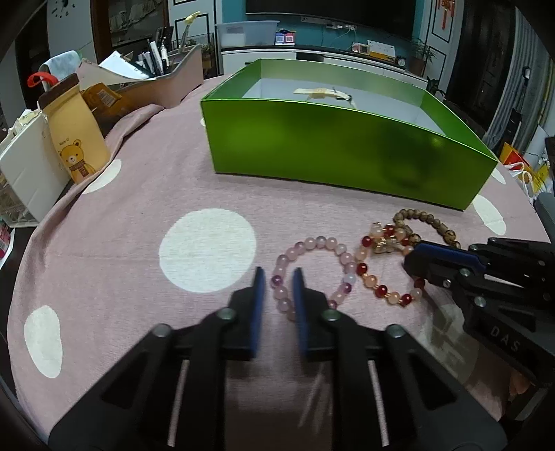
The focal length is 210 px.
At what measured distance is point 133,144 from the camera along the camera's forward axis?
23.5cm

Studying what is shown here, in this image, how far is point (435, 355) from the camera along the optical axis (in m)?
0.091

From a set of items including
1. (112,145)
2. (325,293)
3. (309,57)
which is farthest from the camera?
(309,57)

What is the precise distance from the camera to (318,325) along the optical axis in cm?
7.5

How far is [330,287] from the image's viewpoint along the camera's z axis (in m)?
0.127

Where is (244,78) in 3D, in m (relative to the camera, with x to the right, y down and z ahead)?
(-0.040, -0.170, 0.215)

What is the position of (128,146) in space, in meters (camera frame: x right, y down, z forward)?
(-0.208, -0.103, 0.232)

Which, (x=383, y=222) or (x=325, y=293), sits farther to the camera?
(x=383, y=222)

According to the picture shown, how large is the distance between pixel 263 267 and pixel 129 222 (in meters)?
0.124

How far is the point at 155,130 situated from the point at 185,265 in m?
0.233

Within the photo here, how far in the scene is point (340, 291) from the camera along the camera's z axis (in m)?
0.124

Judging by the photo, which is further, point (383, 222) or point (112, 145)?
point (112, 145)

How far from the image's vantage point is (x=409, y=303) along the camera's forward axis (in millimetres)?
116

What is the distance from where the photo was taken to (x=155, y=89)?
0.904 feet

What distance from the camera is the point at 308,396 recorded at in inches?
3.36

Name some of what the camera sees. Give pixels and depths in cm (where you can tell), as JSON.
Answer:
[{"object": "green box", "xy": [333, 146], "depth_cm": 15.2}, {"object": "pale pink bracelet", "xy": [312, 245]}, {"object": "yellow bear-print container", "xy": [78, 139]}, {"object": "brown wooden bracelet", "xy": [430, 222]}, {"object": "cream watch", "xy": [323, 93], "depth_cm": 19.3}, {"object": "white case", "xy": [31, 173]}]

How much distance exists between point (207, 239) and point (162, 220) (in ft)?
0.154

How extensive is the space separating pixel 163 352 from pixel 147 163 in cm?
21.8
